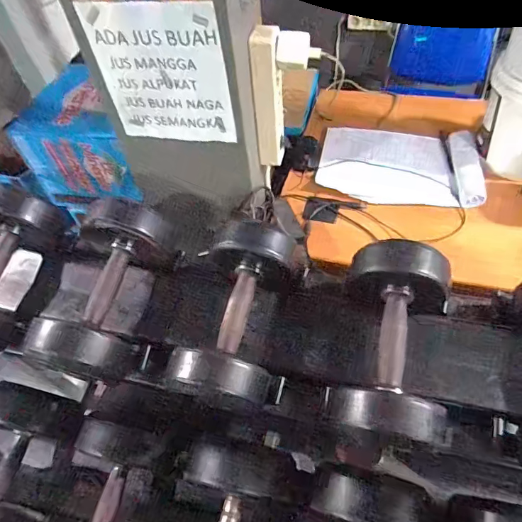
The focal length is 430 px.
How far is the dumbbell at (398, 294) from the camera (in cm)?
54.5
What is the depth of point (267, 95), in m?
0.758
